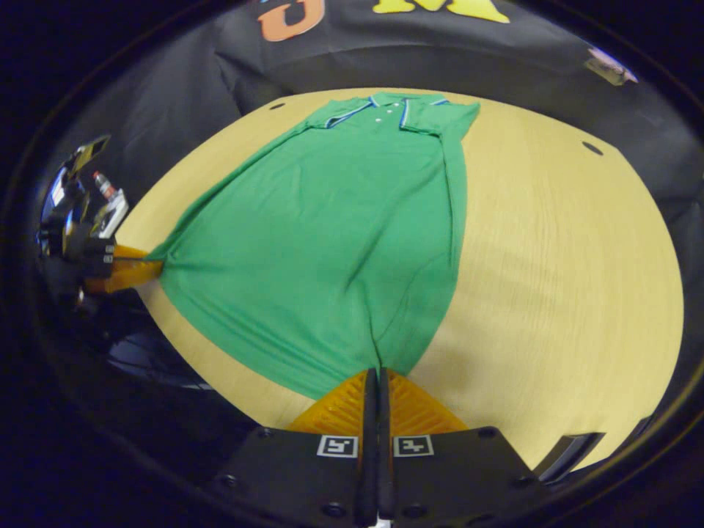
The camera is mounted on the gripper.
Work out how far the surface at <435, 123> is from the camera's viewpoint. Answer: 29.5 cm
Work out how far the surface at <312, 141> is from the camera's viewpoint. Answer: 32.3 cm
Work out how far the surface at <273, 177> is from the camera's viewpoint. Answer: 28.1 cm
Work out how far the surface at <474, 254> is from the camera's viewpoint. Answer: 16.7 cm
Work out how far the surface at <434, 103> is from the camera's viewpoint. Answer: 36.1 cm
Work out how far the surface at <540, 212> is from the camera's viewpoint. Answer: 17.6 cm
